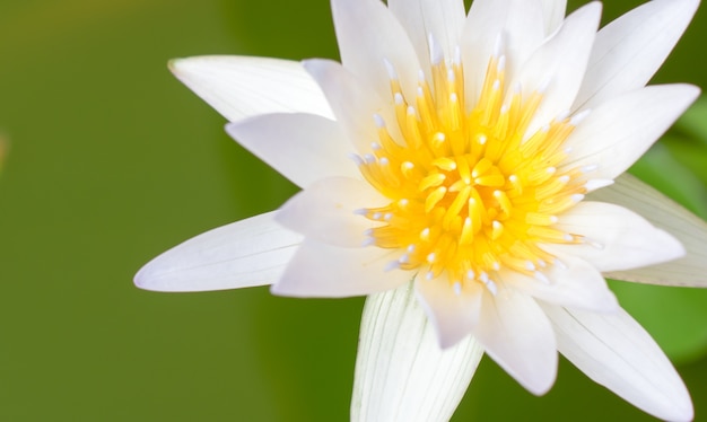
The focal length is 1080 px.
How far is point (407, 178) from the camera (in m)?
0.178
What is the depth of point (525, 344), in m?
0.160
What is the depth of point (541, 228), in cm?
17.4
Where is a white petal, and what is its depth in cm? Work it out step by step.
Location: (224, 258)
Edges: (134, 280), (300, 238)
Size in the image = √((300 − 134)² + (280 − 238)²) = 171 px
Physical size ≈ 2.8 cm
Depth = focal length × physical size / size in the image = 1080 × 2.8 / 171 = 17.7 cm
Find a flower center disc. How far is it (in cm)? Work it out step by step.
Location: (470, 181)
Edges: (395, 79), (542, 278)
Size in the image = √((542 − 395)² + (278 − 79)²) = 247 px
Physical size ≈ 4.0 cm
Depth = focal length × physical size / size in the image = 1080 × 4.0 / 247 = 17.5 cm
